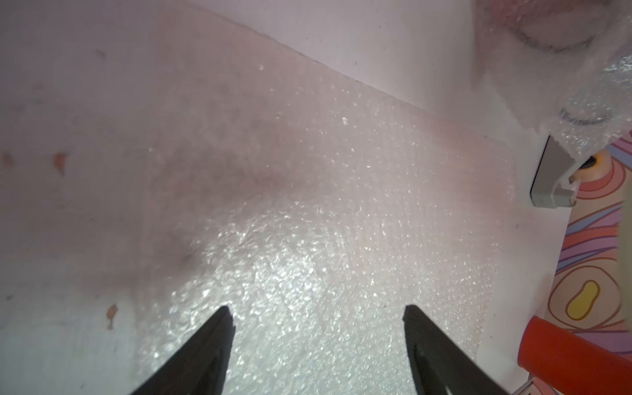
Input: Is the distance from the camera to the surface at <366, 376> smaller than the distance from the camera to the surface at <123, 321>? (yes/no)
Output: No.
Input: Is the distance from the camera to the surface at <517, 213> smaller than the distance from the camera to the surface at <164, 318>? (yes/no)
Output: No.
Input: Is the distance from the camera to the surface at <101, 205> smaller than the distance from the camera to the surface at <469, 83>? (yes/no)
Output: Yes.
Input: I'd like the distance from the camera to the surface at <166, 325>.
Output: Approximately 10.8 centimeters.
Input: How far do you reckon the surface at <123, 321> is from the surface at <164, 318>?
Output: Approximately 1.5 centimeters.
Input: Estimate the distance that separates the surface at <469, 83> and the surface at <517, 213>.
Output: Approximately 23.4 centimeters.
